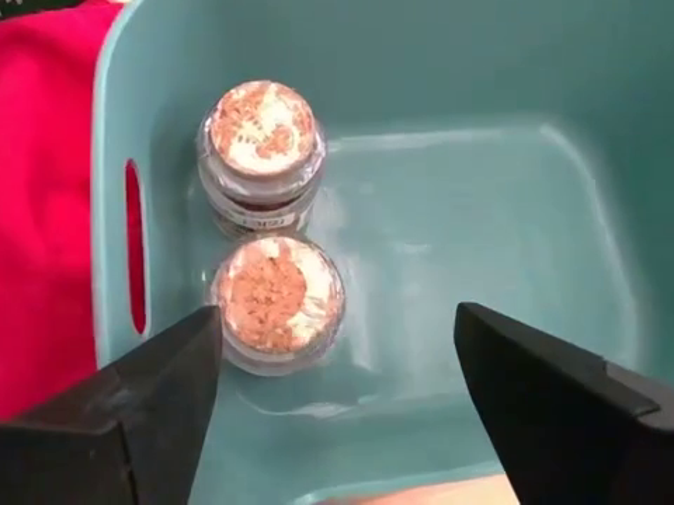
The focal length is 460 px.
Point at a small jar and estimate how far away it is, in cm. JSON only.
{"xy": [259, 140], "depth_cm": 13.7}
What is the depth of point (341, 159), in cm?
20.2
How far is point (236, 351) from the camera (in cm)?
12.2
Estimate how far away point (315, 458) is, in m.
0.170
